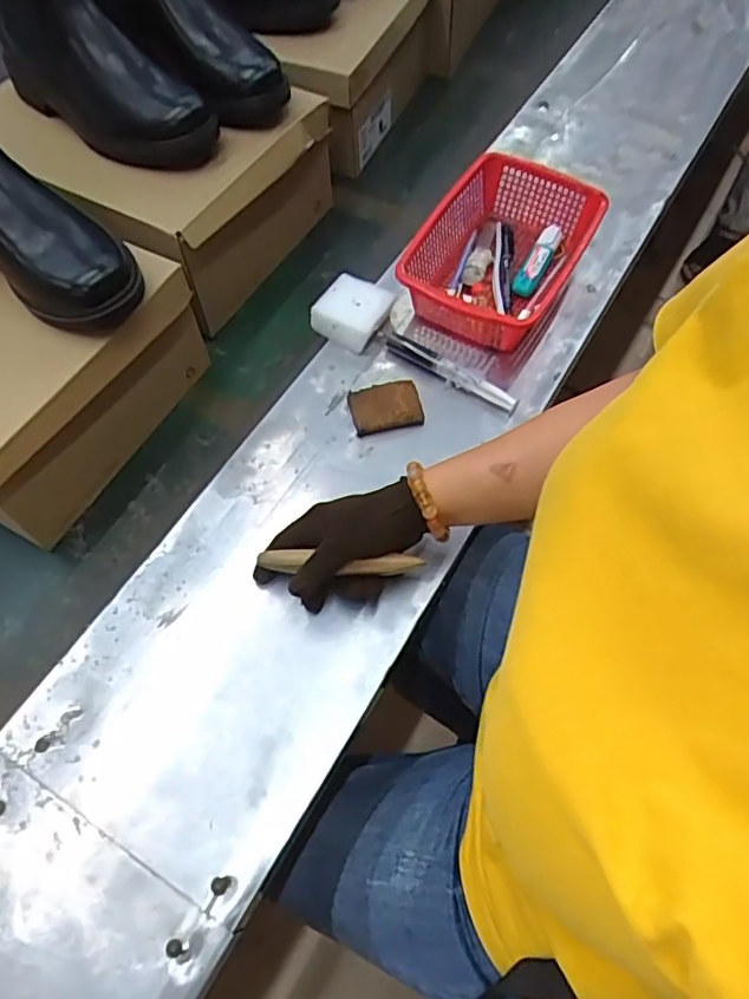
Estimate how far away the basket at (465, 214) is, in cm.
68.4
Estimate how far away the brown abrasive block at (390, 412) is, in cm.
63.0
